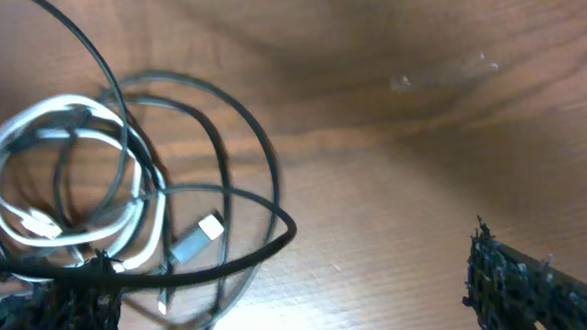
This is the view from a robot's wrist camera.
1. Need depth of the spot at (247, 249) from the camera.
~25.2 cm
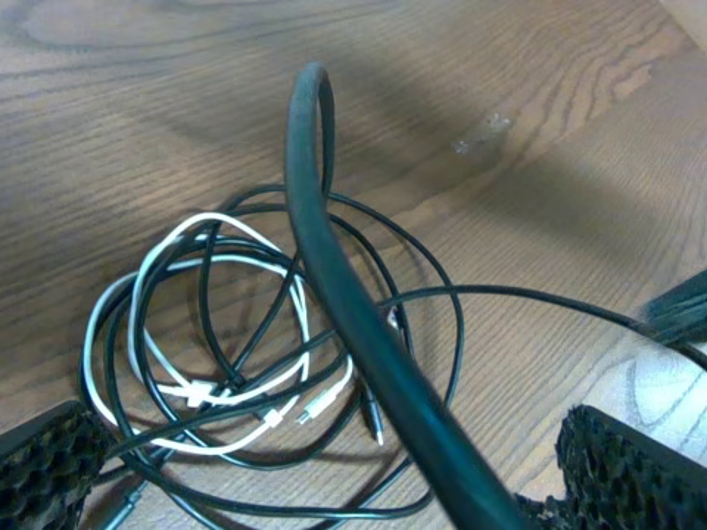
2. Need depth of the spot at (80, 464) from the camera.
~8.9 cm
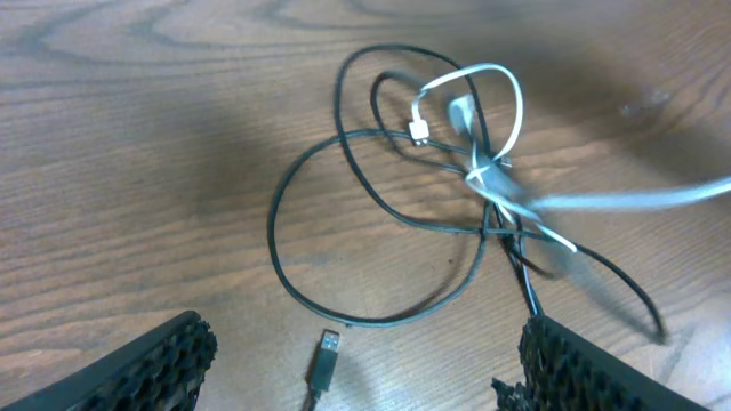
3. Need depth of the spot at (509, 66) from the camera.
~40.3 cm
